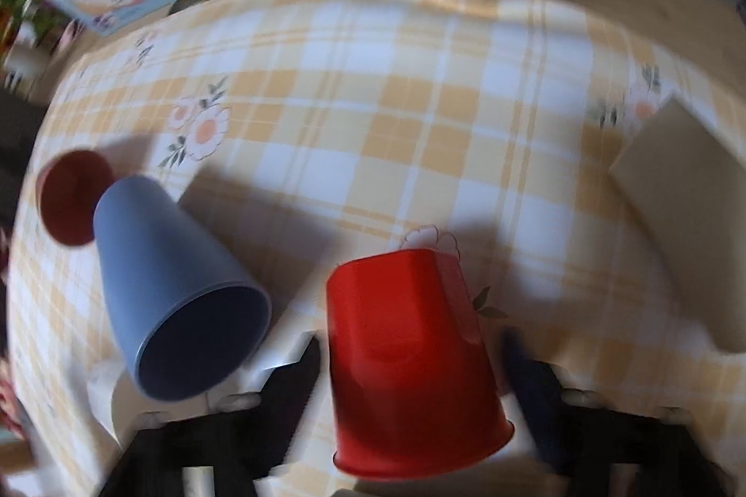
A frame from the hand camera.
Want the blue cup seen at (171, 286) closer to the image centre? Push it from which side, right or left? left
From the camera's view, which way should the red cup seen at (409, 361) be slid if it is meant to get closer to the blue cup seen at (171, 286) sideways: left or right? left
